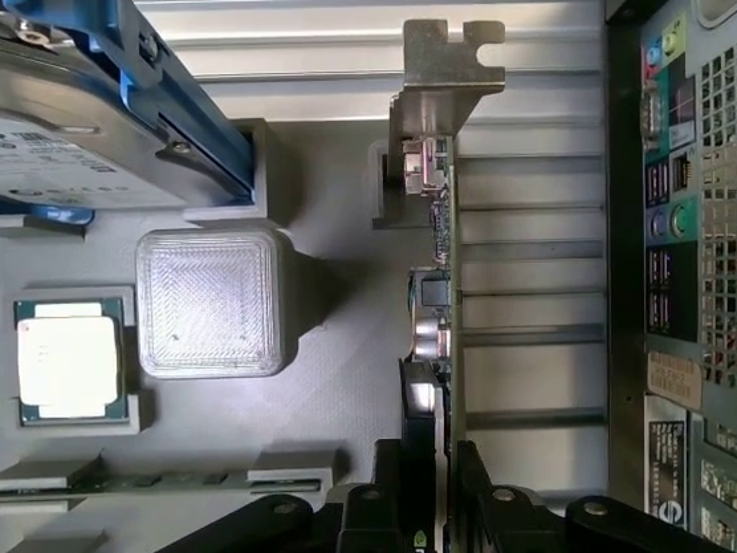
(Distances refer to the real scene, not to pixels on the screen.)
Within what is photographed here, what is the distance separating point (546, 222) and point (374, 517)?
0.178 metres

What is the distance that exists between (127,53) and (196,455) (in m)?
0.187

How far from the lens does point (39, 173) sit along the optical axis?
0.169 meters

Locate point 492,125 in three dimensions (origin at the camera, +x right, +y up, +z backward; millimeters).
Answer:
(57, 70, -242)

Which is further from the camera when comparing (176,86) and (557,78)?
(557,78)

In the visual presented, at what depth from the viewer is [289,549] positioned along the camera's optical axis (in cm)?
9.9

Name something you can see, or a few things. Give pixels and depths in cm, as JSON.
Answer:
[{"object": "computer case", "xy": [719, 238], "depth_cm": 17.0}, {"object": "gpu", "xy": [430, 304], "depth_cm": 15.0}]

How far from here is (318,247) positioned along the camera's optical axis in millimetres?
238

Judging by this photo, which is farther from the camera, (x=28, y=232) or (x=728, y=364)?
(x=28, y=232)

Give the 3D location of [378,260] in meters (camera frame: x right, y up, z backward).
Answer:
(0.005, 0.007, -0.237)

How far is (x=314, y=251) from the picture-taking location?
0.780ft

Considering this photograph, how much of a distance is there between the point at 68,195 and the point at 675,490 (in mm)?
277

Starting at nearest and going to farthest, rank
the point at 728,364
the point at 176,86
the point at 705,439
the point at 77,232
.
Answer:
the point at 176,86, the point at 728,364, the point at 705,439, the point at 77,232

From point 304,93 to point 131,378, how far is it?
15.0 cm

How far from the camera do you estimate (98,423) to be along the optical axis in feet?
0.745

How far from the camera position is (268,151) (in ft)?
0.672

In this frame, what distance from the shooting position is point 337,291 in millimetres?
237

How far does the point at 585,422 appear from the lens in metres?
0.240
